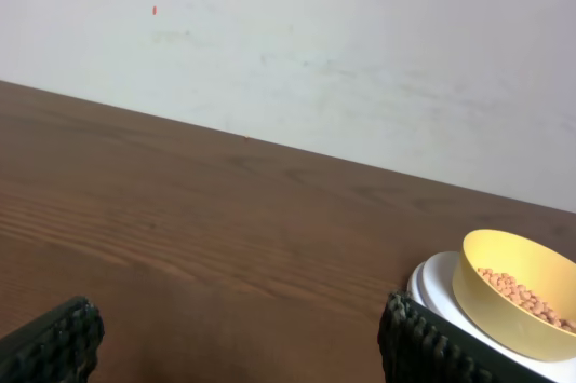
- gripper advance to level with the white scale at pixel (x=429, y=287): 18.1 centimetres
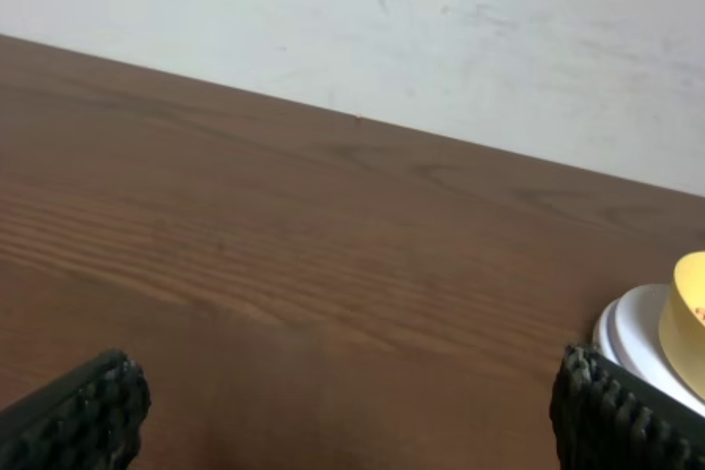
- gripper advance to level with the white scale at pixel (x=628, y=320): 19.6 centimetres
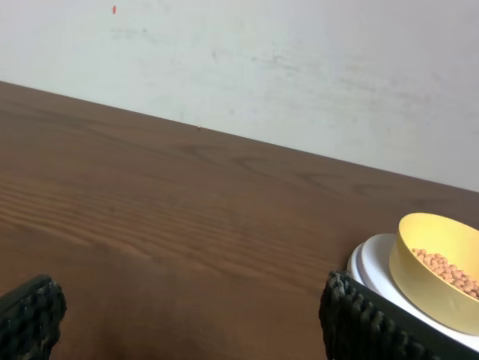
- gripper advance to level with the white scale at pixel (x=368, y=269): 17.8 centimetres
